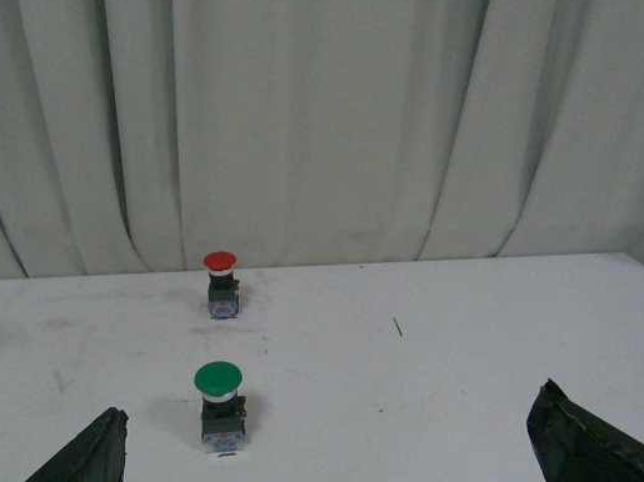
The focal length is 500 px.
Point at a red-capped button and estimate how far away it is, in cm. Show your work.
Pixel: (221, 260)
Opposite edges: (204, 260), (235, 260)
Size in pixels = 235 - 204 = 31 px
True size ≈ 3.6 cm
Distance = focal length · true size / size in pixels = 500 · 3.6 / 31 = 58.1 cm
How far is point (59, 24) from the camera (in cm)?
51.2
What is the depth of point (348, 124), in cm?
59.0
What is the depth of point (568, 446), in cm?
8.9
